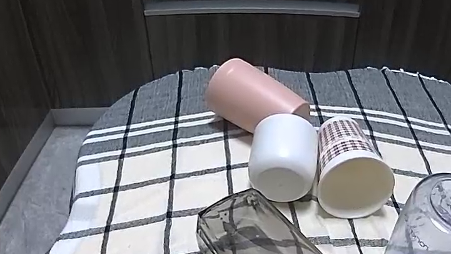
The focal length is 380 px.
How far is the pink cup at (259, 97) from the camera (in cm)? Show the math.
Real span: about 6.8 cm
Edges: (242, 129), (271, 77)
Apparent span = sqrt((271 - 242)^2 + (129 - 77)^2) = 60 px
Distance from the camera = focal length * real span / apparent span = 380 * 6.8 / 60 = 43.1 cm
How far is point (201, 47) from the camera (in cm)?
106.3
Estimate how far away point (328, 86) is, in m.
0.530
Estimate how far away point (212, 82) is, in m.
0.439
